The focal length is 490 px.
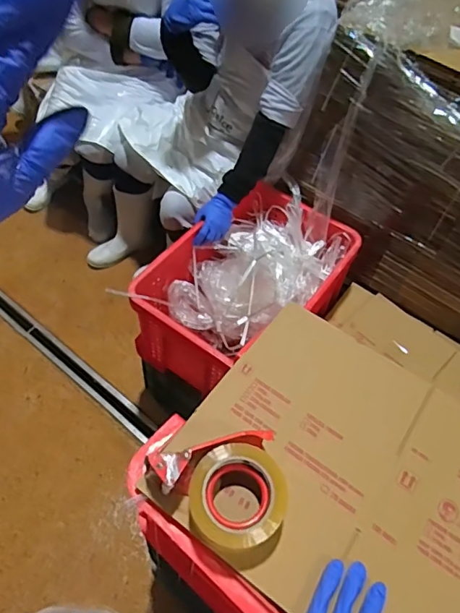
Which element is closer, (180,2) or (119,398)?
(180,2)

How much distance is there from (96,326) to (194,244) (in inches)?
24.63

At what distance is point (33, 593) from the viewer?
4.030ft

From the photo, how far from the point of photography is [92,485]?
138.3cm

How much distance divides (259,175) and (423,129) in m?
0.406

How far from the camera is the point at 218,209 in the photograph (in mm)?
1265

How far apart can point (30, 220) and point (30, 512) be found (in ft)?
4.015

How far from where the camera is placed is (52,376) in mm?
1574

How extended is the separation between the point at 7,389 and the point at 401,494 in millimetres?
1296

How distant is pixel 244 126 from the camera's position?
1.356 m

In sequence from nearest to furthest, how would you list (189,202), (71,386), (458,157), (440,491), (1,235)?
(440,491) < (458,157) < (189,202) < (71,386) < (1,235)

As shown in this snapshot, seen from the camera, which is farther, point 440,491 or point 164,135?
point 164,135

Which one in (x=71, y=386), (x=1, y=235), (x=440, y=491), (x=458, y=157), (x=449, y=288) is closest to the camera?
(x=440, y=491)

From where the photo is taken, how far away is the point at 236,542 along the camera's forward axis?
0.551 meters

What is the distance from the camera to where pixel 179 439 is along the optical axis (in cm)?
64.9

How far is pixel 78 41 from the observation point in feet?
5.287

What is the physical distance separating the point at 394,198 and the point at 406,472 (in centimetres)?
98.5

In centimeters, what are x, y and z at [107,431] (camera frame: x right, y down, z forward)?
(-37.0, 37.7, 147.5)

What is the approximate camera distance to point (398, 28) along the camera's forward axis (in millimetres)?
980

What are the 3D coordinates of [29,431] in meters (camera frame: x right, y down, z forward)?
(-0.604, 0.375, 1.469)

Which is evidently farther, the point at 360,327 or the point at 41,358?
the point at 41,358

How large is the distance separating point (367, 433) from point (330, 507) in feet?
0.379

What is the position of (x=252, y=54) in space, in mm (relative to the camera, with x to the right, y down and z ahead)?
(58, -643, 1245)
